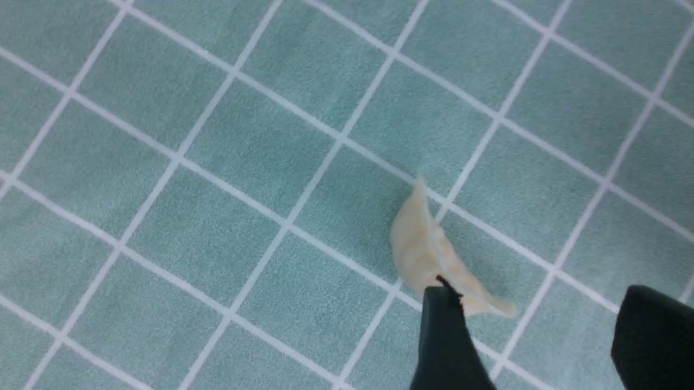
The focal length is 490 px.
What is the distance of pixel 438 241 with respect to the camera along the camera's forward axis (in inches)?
7.31

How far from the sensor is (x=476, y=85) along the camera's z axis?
0.192 meters

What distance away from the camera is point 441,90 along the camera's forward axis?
191mm

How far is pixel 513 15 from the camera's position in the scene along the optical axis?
194mm

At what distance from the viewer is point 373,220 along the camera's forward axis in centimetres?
18.7

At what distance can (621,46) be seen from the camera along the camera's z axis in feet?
0.641

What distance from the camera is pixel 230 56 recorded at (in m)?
0.189

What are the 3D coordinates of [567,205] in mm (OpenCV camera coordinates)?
(85, 2, 191)

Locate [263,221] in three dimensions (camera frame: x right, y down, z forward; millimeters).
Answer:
(-33, 8, 186)

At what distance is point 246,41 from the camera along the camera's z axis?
18.9cm

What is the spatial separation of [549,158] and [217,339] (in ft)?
0.475

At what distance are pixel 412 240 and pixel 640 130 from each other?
101mm

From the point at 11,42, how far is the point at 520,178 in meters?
0.201

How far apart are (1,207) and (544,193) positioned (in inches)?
8.06

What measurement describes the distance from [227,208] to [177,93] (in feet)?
0.157

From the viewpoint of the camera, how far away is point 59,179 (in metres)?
0.183

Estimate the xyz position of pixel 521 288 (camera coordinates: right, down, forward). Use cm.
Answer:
(6.6, 3.4, 18.9)

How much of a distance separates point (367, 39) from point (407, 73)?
0.021 meters
